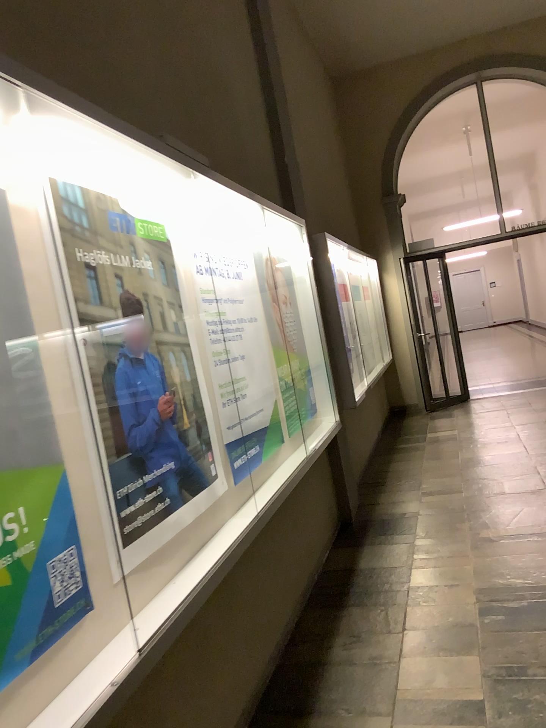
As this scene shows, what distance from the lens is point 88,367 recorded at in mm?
1675

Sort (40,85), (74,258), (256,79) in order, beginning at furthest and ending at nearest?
1. (256,79)
2. (74,258)
3. (40,85)

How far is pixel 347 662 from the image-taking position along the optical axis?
8.67 ft

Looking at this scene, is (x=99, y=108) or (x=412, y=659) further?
(x=412, y=659)

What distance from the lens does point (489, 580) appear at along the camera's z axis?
313cm

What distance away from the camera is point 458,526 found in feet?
12.9

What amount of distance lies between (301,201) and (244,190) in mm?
1523

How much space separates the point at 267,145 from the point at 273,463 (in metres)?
2.34

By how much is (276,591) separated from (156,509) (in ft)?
4.28

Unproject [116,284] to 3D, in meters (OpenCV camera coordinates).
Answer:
(-0.49, -0.22, 1.89)

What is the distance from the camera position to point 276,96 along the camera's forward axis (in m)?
4.38

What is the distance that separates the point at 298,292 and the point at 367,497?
6.13 ft

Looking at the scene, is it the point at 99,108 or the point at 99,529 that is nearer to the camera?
the point at 99,529

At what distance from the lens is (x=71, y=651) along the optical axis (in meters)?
1.42

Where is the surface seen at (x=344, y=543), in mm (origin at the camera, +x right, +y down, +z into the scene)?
(486, 1255, 4051)

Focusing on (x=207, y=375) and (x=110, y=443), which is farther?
(x=207, y=375)

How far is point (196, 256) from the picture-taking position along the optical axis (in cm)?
255

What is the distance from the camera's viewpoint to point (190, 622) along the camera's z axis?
206 centimetres

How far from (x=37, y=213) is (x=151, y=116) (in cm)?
110

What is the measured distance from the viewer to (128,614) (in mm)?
1641

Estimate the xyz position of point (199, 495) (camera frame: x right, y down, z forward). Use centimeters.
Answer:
(-26, 50, 216)

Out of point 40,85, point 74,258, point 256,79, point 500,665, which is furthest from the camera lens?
point 256,79

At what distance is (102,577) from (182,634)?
548 millimetres
